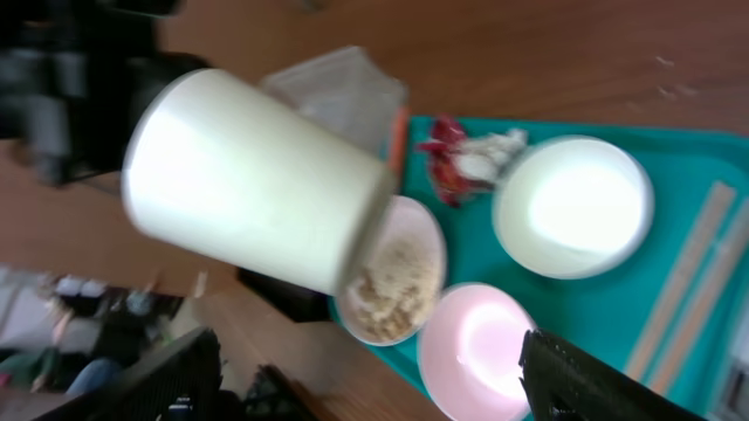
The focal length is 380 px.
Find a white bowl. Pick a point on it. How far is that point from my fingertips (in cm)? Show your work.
Where the fingertips would meet: pixel (370, 348), depth ≈ 9.5 cm
White bowl: pixel (574, 200), depth ≈ 34.1 cm
Forward = object depth − fingertip depth = 34.1 − 9.5 = 24.6 cm
Right of the fingertips ≈ 18.4 cm
Down from the fingertips ≈ -4.2 cm
Total distance = √(forward² + right² + down²) = √(24.6² + 18.4² + (-4.2)²) = 31.0 cm
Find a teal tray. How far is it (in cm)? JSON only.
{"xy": [593, 309], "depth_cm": 31.6}
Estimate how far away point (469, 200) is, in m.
0.440
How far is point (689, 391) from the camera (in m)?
0.258
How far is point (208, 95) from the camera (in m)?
0.141
